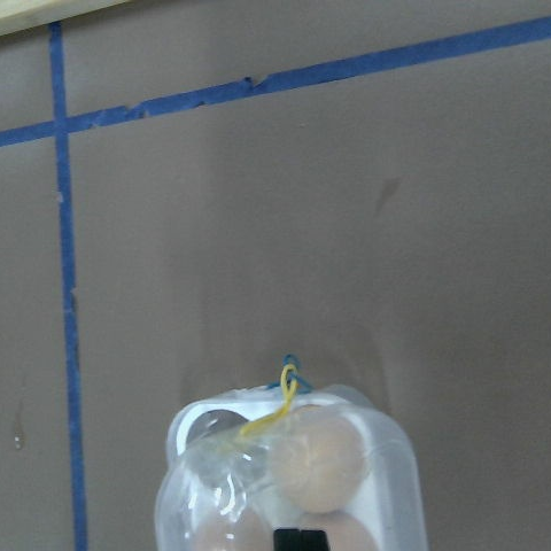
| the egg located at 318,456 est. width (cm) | 3.8 |
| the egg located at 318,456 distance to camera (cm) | 22.3 |
